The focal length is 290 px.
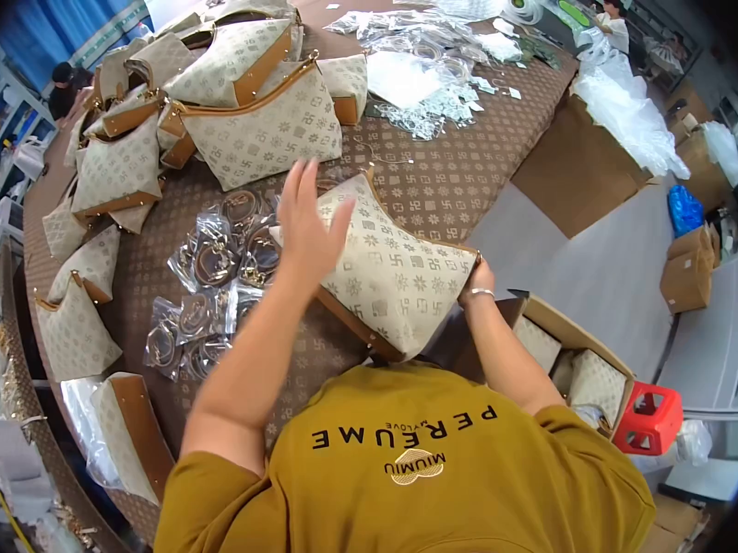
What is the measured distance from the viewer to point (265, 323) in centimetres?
28.0

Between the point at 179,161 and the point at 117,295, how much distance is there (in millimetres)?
395

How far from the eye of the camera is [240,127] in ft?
1.440

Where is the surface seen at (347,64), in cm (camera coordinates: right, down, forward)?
(-4.5, -51.4, 54.5)

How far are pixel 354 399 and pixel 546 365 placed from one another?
0.949m

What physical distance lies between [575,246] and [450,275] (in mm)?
1308

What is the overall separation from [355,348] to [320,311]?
93 millimetres

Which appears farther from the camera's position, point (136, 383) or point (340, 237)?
point (136, 383)

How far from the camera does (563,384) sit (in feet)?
2.990

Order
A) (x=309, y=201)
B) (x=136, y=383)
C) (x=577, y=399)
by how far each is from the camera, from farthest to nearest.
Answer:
(x=577, y=399), (x=136, y=383), (x=309, y=201)

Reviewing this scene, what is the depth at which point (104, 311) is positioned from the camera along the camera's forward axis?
52.8 cm

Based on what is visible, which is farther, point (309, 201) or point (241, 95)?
point (241, 95)

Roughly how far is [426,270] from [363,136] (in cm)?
39.3

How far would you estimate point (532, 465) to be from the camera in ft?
0.521

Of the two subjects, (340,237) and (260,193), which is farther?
(260,193)

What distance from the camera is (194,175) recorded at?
23.69 inches

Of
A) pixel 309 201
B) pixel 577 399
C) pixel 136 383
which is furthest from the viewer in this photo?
pixel 577 399

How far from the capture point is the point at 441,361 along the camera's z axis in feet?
3.647

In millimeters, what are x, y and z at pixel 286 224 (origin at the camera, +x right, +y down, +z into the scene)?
(-94, -60, 314)

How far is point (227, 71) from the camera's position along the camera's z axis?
0.398m

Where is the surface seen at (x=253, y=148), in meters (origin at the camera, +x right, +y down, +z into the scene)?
(-0.217, -0.246, 0.471)

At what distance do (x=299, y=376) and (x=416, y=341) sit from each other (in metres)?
0.239

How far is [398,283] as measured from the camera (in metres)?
0.382
